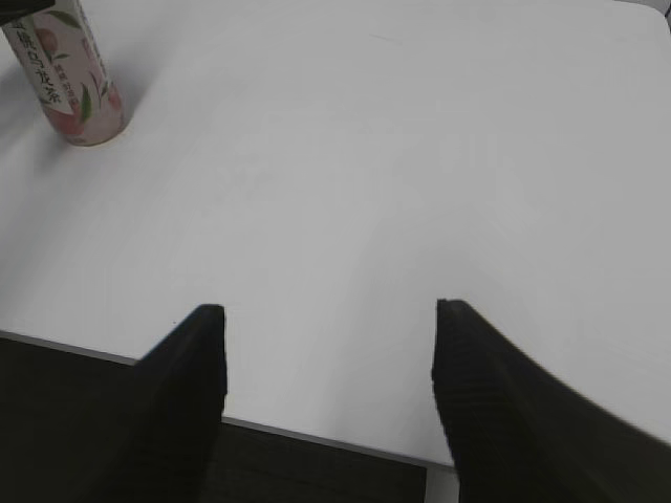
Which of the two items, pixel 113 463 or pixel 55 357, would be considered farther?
pixel 55 357

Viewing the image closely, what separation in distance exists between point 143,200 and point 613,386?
15.18 inches

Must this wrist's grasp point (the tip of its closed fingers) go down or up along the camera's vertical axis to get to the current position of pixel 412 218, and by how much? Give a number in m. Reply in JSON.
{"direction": "up", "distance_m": 0.037}

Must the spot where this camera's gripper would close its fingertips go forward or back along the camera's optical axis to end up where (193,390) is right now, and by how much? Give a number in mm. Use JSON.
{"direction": "back", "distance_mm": 27}

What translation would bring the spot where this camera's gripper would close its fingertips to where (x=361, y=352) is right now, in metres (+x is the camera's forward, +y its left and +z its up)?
(0.241, -0.017, -0.059)

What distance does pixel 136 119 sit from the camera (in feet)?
1.623

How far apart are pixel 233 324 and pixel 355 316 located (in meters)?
0.089

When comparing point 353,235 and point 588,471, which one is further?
point 353,235

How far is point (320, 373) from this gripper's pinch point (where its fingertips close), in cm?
24.3

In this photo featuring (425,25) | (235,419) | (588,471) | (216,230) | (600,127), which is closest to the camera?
(588,471)

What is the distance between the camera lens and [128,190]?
44.3 centimetres

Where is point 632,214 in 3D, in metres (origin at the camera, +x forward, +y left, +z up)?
(0.440, -0.250, 0.015)

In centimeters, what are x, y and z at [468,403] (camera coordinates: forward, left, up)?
(9.7, -2.4, -3.2)

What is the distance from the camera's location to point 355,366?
356mm

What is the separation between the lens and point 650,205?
0.446 m

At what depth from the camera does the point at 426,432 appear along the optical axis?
33.3 centimetres

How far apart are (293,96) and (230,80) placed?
0.070m

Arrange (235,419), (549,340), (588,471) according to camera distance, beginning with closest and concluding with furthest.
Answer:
(588,471) < (235,419) < (549,340)

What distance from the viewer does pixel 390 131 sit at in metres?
0.493

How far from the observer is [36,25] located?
1.134ft

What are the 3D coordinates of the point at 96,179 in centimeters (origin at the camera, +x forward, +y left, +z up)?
(44.9, 20.9, 4.5)

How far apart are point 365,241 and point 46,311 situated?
0.242 m

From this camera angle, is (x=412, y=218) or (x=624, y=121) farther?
(x=624, y=121)

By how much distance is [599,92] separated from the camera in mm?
532

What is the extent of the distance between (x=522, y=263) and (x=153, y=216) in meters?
0.302

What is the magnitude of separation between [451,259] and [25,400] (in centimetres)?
102.0

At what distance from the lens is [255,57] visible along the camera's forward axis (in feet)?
1.823
